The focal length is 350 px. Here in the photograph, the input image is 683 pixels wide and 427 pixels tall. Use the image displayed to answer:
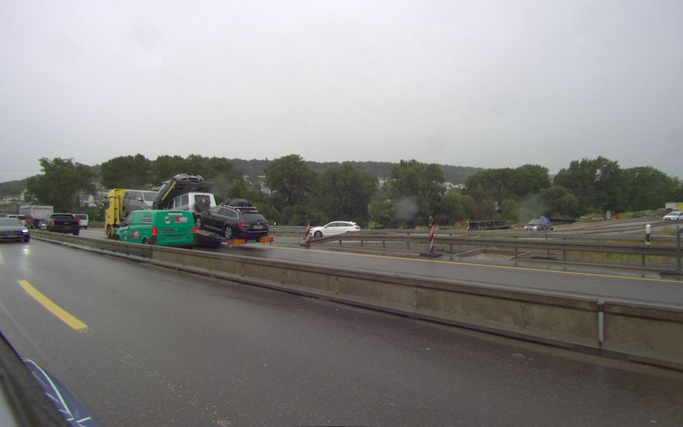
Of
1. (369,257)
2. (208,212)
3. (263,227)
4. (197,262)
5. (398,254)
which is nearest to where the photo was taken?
(197,262)

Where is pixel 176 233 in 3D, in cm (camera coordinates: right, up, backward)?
(-629, -80, -1396)

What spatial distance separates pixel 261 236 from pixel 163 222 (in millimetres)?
3978

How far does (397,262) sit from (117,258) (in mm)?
10644

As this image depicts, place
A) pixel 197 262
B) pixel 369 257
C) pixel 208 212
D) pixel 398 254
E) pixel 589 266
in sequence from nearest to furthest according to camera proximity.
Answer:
pixel 197 262 < pixel 589 266 < pixel 369 257 < pixel 398 254 < pixel 208 212

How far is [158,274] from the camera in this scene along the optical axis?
36.3ft

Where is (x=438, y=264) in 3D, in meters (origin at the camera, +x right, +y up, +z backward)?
(3.27, -1.63, -11.32)

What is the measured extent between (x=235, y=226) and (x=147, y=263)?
4.90 m

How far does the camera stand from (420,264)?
1153cm

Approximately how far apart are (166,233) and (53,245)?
12075 mm

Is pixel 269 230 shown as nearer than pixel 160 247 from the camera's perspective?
No

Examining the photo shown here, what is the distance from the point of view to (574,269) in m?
10.5

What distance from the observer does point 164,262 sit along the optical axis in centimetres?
1092

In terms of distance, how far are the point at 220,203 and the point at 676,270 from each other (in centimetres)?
1874

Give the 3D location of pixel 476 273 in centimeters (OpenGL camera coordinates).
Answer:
(372, -158, -940)

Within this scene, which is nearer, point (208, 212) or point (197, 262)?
point (197, 262)

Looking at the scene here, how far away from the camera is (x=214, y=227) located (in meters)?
16.9

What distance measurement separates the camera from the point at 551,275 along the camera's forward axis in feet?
38.4

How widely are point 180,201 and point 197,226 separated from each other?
632cm

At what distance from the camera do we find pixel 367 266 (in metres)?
11.1

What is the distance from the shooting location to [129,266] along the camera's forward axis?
1139 centimetres

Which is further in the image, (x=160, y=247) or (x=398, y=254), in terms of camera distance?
(x=398, y=254)

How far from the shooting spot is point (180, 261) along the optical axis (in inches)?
404
